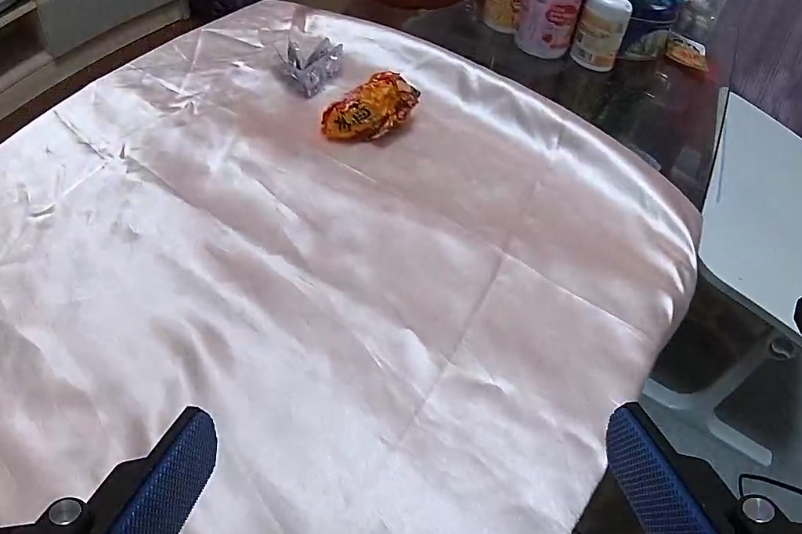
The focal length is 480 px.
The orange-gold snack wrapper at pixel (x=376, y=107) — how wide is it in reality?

1.5 in

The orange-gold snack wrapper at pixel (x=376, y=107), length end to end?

2.7 in

